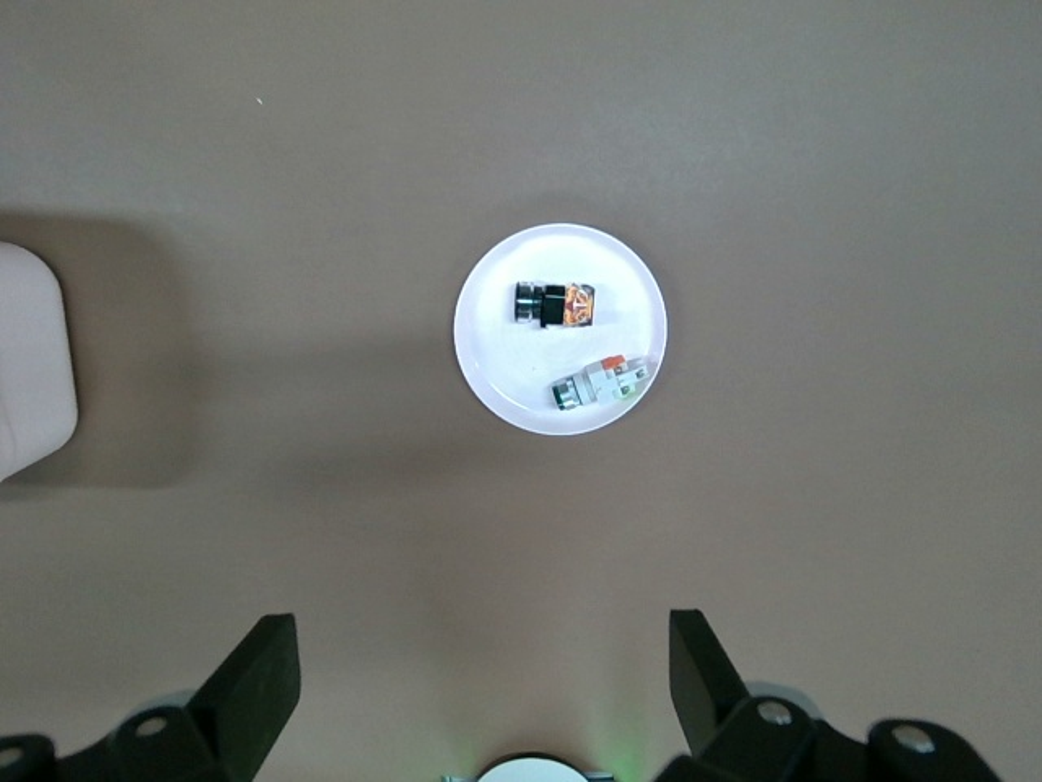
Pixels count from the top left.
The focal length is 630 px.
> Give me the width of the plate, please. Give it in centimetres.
18.6 cm
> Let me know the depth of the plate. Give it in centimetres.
56.8 cm
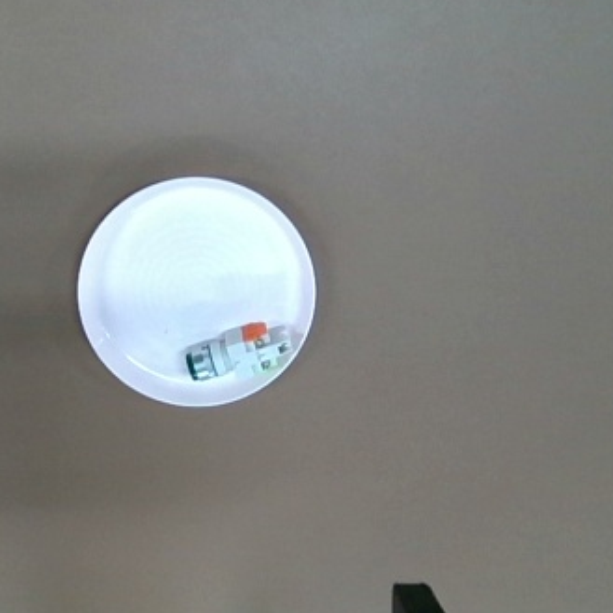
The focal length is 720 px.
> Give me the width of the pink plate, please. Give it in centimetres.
18.7 cm
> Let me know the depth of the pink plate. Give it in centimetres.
57.4 cm
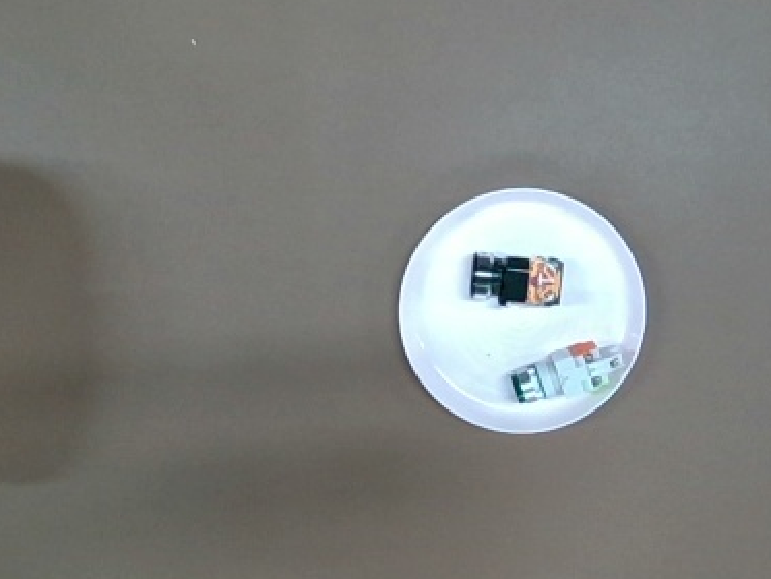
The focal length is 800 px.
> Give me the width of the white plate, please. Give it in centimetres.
18.7 cm
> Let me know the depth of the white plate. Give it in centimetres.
62.0 cm
